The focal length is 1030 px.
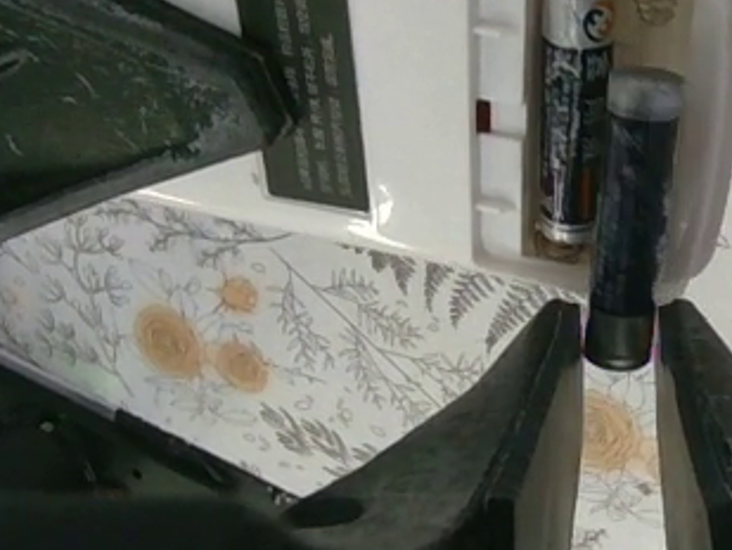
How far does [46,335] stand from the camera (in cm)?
57.6

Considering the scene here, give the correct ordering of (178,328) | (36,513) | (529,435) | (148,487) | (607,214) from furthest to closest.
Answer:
(148,487) → (178,328) → (607,214) → (529,435) → (36,513)

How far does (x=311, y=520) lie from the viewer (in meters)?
0.074

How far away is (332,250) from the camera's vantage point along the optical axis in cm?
45.7

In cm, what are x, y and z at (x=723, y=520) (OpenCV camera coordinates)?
(2.6, 1.8, 7.2)

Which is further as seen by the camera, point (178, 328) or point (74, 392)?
point (74, 392)

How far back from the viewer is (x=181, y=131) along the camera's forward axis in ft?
0.500

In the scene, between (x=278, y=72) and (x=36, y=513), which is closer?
(x=36, y=513)

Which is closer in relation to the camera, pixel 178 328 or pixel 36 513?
pixel 36 513

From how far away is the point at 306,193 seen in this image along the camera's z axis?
16.0 centimetres

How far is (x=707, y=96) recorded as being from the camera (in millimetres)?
127

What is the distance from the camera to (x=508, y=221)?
149 millimetres

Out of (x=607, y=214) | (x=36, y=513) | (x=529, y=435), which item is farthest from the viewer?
(x=607, y=214)

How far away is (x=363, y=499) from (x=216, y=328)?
17.17 inches

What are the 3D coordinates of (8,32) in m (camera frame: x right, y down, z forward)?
(-0.048, -0.034, 0.154)

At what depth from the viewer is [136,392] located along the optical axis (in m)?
0.561

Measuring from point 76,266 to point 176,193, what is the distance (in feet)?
1.267

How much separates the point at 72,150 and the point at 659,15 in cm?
8.8

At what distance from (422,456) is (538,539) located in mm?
18

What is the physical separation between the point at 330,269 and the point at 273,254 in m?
0.028

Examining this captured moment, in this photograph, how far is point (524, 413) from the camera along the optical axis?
10.0 cm

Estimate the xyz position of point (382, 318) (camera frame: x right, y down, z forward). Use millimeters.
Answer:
(9, 19, 460)
